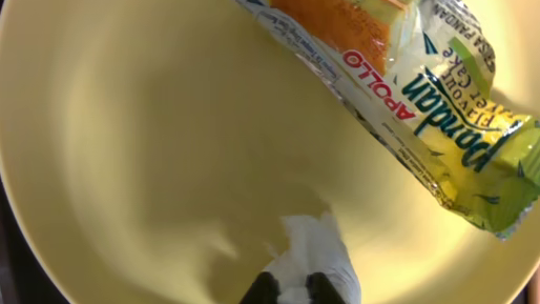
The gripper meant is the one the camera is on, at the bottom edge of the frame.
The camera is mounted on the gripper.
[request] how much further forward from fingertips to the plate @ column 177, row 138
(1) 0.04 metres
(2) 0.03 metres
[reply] 1
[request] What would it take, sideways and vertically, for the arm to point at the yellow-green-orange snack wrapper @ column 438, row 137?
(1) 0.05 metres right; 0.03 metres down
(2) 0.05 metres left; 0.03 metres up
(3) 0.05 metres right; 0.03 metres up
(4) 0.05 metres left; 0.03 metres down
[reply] 3
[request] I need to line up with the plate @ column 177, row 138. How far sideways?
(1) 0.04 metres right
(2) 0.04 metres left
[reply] 2
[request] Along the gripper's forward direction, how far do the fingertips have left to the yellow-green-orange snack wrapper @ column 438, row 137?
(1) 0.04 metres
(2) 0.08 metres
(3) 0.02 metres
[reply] 1
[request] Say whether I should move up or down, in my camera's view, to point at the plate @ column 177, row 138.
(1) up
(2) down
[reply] 1
